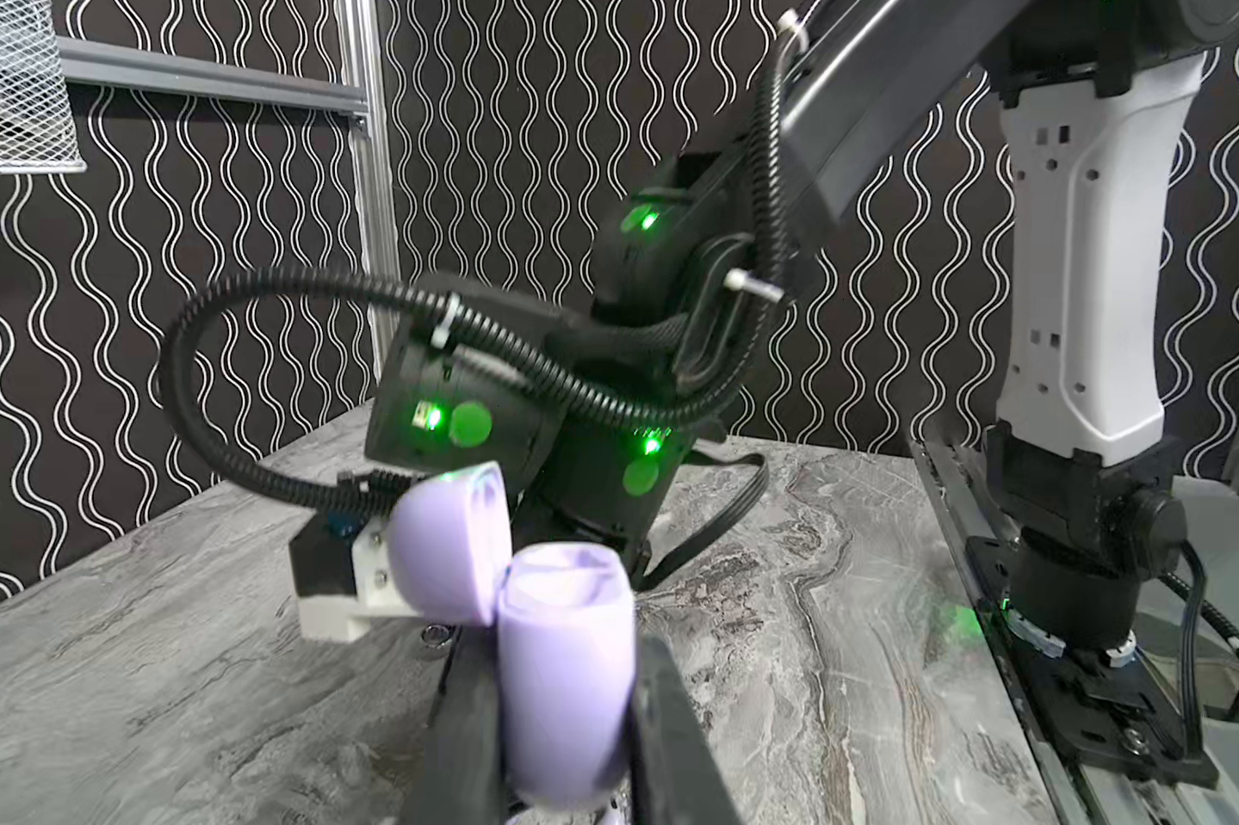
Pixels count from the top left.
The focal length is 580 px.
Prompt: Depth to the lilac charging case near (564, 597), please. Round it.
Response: 8 cm

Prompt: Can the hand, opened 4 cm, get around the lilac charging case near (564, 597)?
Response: yes

